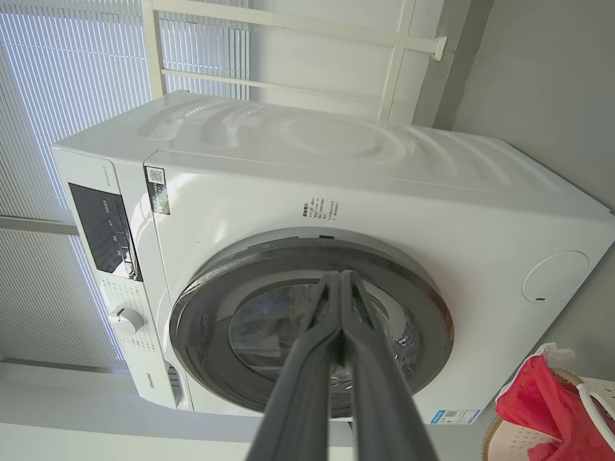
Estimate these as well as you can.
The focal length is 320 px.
Now determine: the spot at (x=178, y=232) or the spot at (x=392, y=54), which is farther from the camera? -> the spot at (x=392, y=54)
Length of the straight line joining the spot at (x=377, y=200) and the spot at (x=392, y=54), in inches? -> approx. 31.4in
For this image, determine the depth of the spot at (x=11, y=383). Answer in inches. -> approx. 70.7in
Figure out whether the spot at (x=377, y=200) or the spot at (x=61, y=430) is nearer the camera. -> the spot at (x=377, y=200)
What's the distance from my viewpoint to the spot at (x=382, y=22), in inches? -> approx. 39.0in
the depth at the spot at (x=254, y=42), in inches? -> approx. 40.4in
